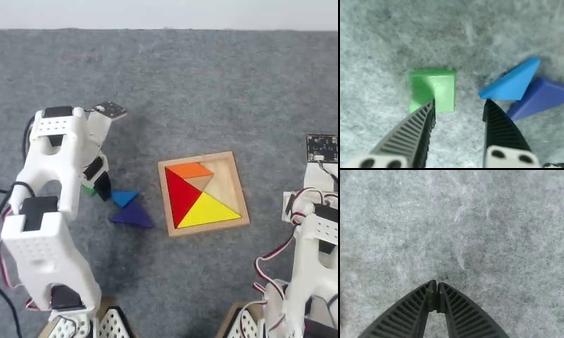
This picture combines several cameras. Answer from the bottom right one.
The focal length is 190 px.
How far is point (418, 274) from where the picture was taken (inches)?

5.8 in

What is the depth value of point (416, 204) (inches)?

5.8 in

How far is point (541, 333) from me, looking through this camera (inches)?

6.2 in

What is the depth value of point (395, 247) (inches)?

5.7 in

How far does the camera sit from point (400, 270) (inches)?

5.7 in

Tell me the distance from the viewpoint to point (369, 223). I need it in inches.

5.6 in

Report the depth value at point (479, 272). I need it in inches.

6.0 in

